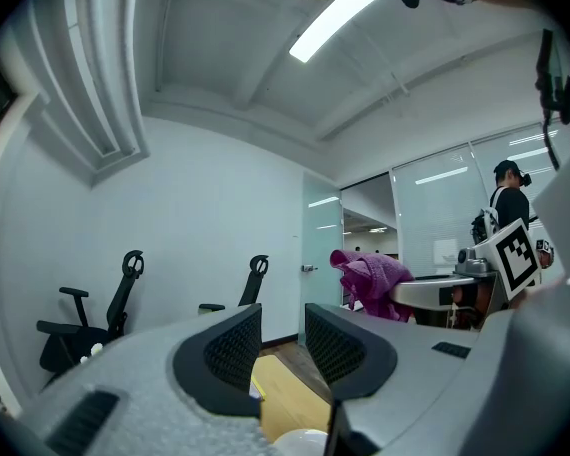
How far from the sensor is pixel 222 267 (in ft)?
4.59

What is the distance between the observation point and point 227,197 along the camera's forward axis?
5.003 ft

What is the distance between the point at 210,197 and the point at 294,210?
40.72 inches

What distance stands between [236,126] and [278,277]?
2.10 metres

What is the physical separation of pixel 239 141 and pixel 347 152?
6.339ft

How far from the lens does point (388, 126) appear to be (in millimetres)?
1901

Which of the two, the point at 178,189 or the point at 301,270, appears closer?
the point at 178,189

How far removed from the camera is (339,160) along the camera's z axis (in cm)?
266.2

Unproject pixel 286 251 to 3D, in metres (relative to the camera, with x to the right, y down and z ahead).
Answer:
(0.018, 0.286, 1.818)

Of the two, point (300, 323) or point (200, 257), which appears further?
point (300, 323)

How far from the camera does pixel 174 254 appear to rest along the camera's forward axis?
3.870 ft

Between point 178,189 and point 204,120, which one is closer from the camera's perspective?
point 178,189

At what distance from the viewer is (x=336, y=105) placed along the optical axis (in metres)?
2.10

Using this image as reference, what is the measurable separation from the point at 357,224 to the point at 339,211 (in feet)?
4.64

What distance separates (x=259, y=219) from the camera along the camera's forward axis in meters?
1.69

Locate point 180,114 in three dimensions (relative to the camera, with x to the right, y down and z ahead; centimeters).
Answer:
(-128.8, -142.1, 139.6)

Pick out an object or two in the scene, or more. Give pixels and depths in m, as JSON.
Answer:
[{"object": "cloth", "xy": [371, 280], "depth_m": 0.137}]

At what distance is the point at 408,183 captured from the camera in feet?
5.42
